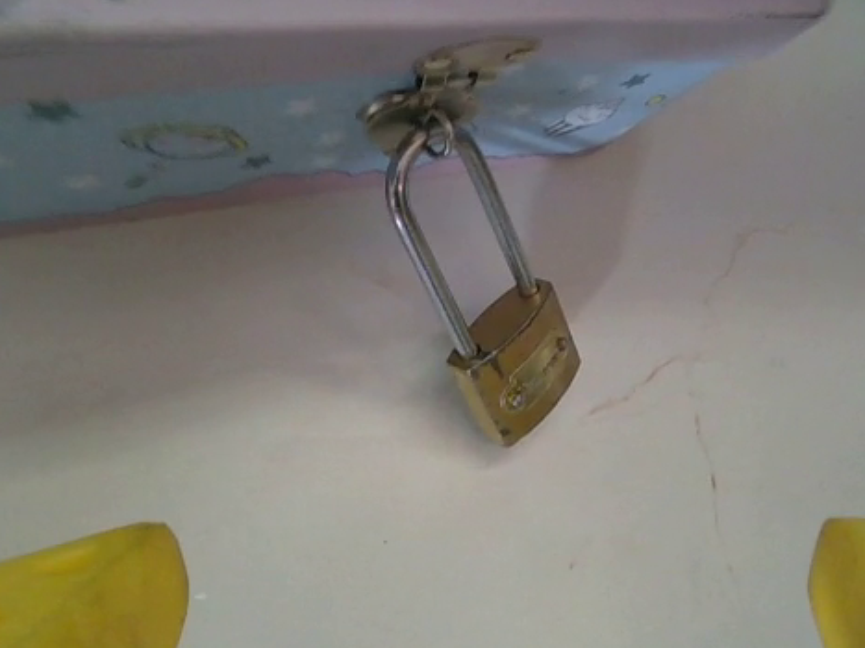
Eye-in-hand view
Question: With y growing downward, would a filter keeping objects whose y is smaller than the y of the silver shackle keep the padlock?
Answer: no

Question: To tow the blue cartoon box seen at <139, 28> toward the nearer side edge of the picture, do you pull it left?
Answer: yes

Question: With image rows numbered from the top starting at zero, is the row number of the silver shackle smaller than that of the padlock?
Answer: yes

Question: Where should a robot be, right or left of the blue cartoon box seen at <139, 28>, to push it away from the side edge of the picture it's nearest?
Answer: left

